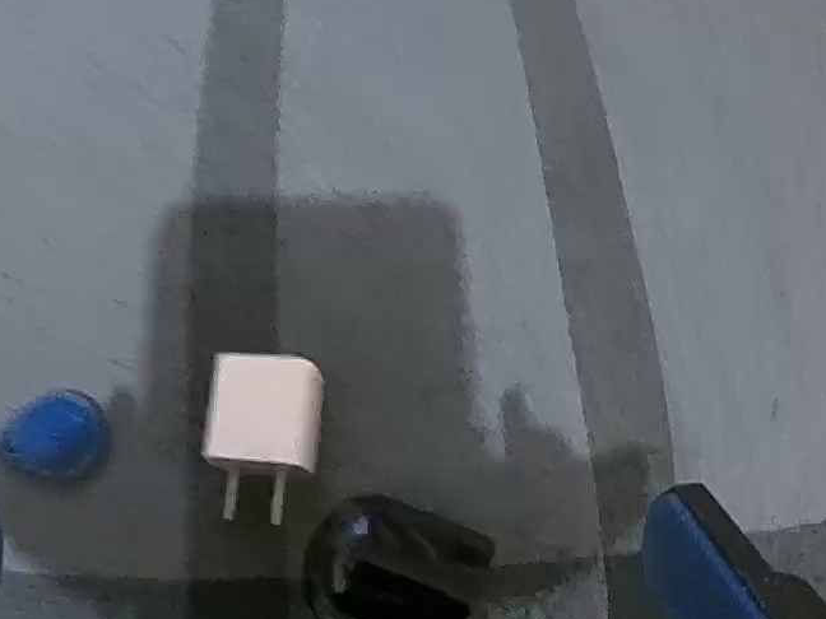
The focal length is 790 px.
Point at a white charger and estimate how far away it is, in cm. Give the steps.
Position in the image: (267, 396)
Endpoints: (205, 432), (318, 444)
Apparent span = sqrt((318 - 205)**2 + (444 - 432)**2) = 114 px
Real span ~ 2.9 cm
Depth = focal length * real span / apparent span = 790 * 2.9 / 114 = 20.1 cm
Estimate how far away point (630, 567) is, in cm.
19.7
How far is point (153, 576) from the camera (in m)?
0.199
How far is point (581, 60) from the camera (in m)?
0.277
